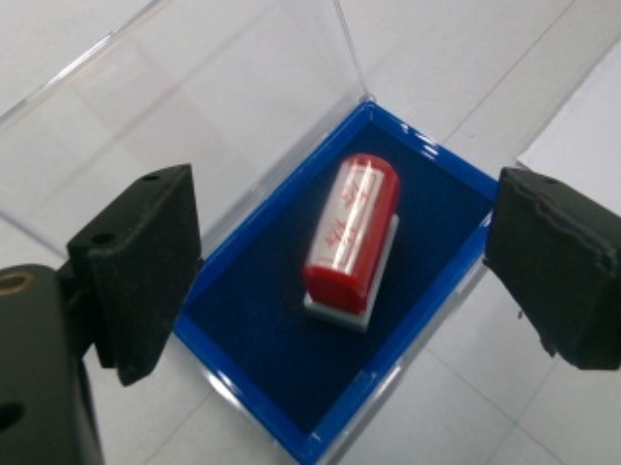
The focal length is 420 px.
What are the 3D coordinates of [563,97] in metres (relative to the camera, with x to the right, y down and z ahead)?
(0.125, -0.066, 0.204)

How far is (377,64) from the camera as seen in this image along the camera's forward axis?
223 millimetres

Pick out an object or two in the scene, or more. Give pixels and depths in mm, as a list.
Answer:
- blue-lined box (255, 336): 160 mm
- red stamp (352, 237): 136 mm

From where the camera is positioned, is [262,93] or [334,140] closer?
[334,140]

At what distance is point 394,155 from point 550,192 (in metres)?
0.10

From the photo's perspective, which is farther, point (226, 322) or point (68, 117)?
point (68, 117)

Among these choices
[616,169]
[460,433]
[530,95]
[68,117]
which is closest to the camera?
[460,433]

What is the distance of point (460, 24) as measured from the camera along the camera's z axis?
0.748ft

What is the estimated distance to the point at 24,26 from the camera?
26.0cm

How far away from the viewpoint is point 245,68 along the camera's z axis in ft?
0.75

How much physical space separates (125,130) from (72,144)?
0.03 m

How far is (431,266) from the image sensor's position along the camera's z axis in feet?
0.54

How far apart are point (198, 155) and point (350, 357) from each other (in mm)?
124

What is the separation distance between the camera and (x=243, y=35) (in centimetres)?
23.9

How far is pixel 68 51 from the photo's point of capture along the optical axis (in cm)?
24.9

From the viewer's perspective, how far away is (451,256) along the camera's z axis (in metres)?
0.16

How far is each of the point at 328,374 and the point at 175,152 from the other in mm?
133

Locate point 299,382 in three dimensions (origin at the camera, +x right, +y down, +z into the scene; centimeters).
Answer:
(-0.4, 5.4, 15.2)
